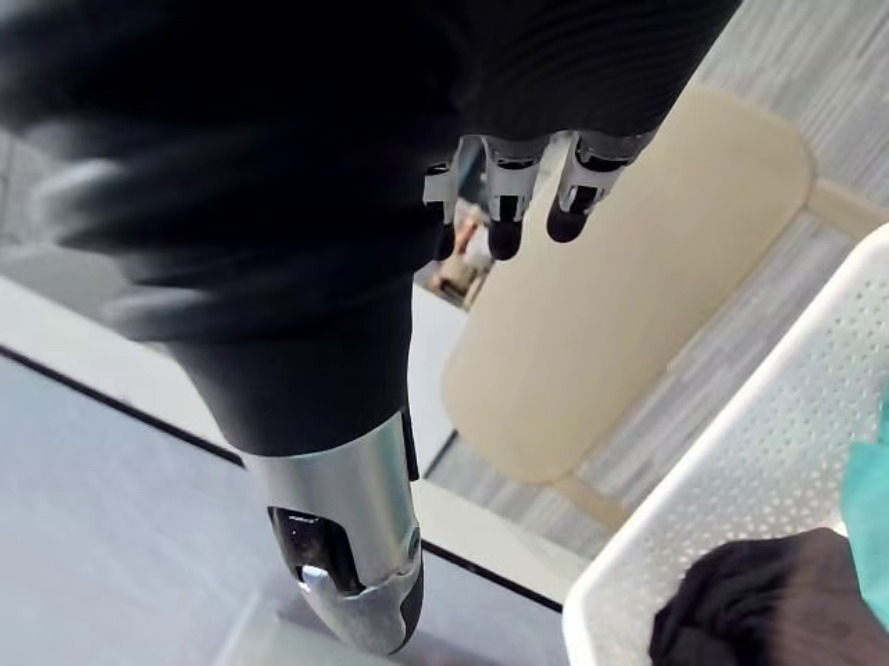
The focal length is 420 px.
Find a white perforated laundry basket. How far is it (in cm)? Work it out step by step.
Pixel: (760, 475)
Edge pixels: (709, 427), (826, 524)
Apparent span = sqrt((826 - 709)^2 + (524 - 427)^2) = 152 px
Actual span: about 9.9 cm
Depth = focal length * actual span / apparent span = 420 * 9.9 / 152 = 27.4 cm
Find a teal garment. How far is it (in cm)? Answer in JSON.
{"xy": [866, 486], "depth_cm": 26.0}
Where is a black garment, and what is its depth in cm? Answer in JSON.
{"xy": [775, 602], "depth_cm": 26.6}
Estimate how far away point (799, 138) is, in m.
0.298
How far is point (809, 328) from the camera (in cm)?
26.5
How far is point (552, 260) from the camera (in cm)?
41.3
